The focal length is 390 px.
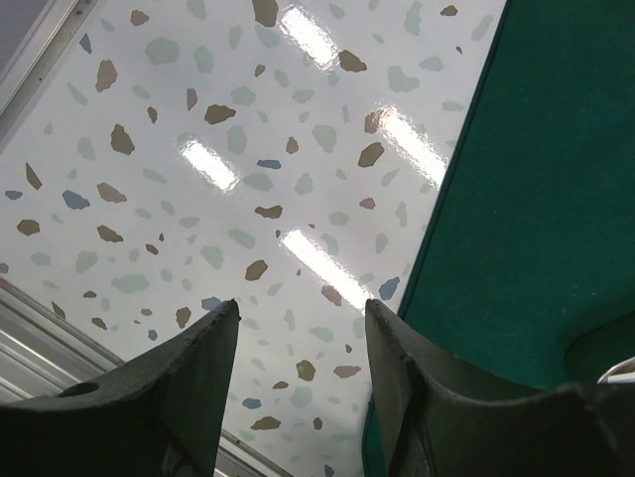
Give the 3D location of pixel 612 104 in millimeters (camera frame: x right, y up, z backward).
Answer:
(193, 92, -256)

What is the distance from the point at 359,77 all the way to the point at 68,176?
210mm

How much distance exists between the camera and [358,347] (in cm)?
31.6

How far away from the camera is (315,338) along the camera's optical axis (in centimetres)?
31.3

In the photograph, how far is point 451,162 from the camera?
0.27 meters

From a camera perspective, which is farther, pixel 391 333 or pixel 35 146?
pixel 35 146

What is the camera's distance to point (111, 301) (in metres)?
0.30

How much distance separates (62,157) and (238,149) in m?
0.12

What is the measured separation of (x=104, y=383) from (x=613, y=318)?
0.37 m

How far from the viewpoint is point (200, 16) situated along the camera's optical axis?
23.6 centimetres

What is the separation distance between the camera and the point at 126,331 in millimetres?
307

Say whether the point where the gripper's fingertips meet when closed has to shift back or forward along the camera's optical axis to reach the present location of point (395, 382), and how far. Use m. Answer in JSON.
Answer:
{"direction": "back", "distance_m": 0.052}

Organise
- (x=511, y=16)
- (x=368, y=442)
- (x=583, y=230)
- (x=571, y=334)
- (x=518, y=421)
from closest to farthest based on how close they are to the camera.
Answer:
(x=518, y=421) < (x=511, y=16) < (x=583, y=230) < (x=571, y=334) < (x=368, y=442)

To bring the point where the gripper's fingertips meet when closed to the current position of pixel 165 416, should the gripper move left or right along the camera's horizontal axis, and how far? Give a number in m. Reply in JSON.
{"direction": "left", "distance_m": 0.024}

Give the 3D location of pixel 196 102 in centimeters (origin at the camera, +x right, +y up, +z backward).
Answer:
(-8.3, 9.1, -25.2)

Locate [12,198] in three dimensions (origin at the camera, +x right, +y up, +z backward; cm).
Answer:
(-22.0, 3.1, -27.0)

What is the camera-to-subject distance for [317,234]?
28.4 cm

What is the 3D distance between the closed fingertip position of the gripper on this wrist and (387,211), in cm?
14.9

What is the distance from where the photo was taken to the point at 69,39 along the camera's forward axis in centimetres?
23.9

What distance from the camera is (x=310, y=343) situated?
0.31m

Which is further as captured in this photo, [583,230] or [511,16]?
[583,230]

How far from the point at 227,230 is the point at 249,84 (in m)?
0.10

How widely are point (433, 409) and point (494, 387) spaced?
0.01m

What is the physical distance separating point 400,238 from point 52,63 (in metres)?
0.26

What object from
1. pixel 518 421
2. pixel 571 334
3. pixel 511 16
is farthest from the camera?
pixel 571 334

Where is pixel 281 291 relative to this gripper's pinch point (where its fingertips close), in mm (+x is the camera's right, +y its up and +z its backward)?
(-25, -14, -150)
